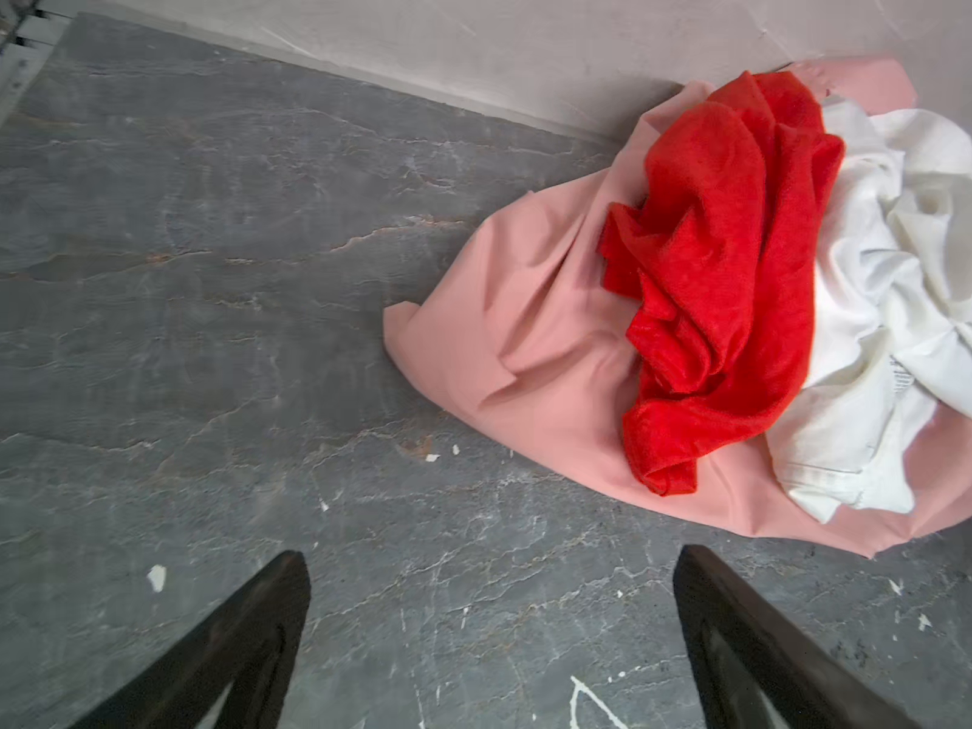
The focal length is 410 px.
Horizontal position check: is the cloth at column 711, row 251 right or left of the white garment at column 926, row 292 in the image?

Left.

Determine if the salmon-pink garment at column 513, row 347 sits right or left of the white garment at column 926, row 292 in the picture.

Left.

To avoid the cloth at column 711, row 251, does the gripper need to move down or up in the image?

Down.

